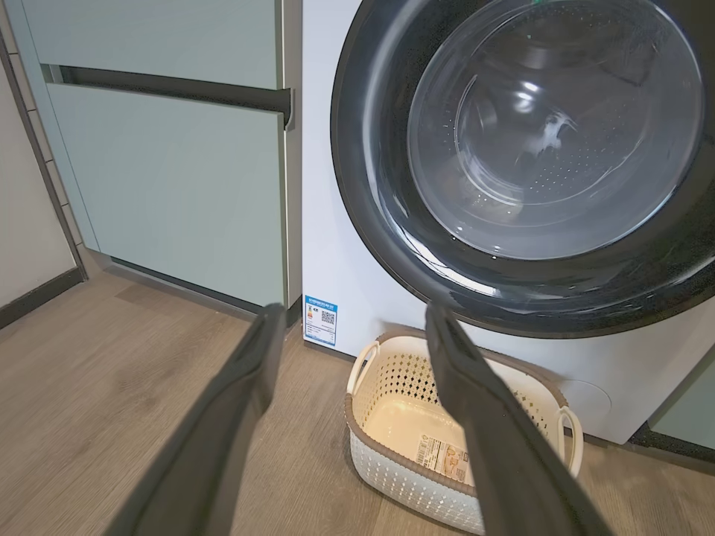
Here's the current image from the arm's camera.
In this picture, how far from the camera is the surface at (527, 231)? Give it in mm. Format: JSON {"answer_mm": 464}
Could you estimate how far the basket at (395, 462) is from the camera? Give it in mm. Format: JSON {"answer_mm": 428}
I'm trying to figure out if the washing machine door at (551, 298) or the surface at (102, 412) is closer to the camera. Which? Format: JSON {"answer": "washing machine door at (551, 298)"}
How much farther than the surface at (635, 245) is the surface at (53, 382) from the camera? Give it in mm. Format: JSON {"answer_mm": 300}
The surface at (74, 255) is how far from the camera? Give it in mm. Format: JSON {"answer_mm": 918}
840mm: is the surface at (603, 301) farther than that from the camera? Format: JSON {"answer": false}
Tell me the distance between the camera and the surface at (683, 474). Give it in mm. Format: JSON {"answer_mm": 591}
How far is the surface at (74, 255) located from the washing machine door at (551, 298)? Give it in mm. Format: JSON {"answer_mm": 1080}
